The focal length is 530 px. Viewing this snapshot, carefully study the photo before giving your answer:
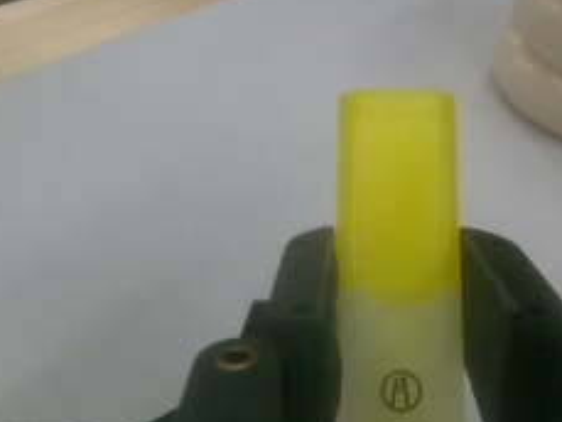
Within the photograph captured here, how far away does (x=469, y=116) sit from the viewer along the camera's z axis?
0.858ft

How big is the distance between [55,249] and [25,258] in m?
0.010

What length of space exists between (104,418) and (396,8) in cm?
27.5

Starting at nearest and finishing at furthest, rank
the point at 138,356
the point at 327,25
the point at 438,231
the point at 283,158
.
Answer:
1. the point at 438,231
2. the point at 138,356
3. the point at 283,158
4. the point at 327,25

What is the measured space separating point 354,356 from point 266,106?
7.57 inches

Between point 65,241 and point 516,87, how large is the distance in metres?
0.213

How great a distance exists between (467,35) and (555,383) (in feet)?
0.925

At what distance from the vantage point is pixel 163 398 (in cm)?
17.1

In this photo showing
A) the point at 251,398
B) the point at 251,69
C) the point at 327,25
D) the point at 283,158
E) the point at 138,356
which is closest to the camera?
the point at 251,398

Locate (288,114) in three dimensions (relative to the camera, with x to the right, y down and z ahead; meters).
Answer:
(0.004, -0.046, 0.259)

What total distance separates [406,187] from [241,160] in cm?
15.2

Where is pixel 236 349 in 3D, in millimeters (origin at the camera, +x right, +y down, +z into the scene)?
(-6, 18, 70)

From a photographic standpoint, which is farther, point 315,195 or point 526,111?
point 526,111

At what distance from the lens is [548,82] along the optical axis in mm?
236

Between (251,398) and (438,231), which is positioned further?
(438,231)

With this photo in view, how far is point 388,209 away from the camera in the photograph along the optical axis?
0.092 meters

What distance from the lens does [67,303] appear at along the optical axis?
0.193 metres

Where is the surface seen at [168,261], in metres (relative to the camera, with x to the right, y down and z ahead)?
(-0.042, 0.019, 0.205)

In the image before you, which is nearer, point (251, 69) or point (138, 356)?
point (138, 356)

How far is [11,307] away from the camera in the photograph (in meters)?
0.192

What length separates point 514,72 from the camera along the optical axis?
252 mm

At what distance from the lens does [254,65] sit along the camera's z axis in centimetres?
28.4

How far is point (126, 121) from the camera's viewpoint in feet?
0.835
